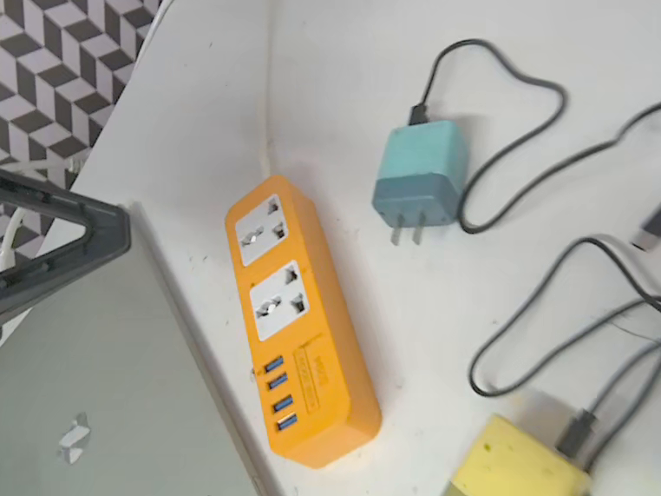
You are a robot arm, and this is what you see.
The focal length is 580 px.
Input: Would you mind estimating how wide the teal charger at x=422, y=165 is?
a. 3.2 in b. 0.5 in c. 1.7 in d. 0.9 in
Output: c. 1.7 in
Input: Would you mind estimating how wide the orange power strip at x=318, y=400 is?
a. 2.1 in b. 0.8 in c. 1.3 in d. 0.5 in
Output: a. 2.1 in
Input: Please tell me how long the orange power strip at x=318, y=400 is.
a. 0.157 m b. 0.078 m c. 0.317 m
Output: a. 0.157 m
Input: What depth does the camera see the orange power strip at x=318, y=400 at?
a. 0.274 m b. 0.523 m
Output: a. 0.274 m
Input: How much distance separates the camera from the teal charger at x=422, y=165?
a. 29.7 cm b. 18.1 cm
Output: a. 29.7 cm
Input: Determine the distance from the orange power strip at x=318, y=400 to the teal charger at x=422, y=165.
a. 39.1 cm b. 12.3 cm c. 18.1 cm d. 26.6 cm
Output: b. 12.3 cm
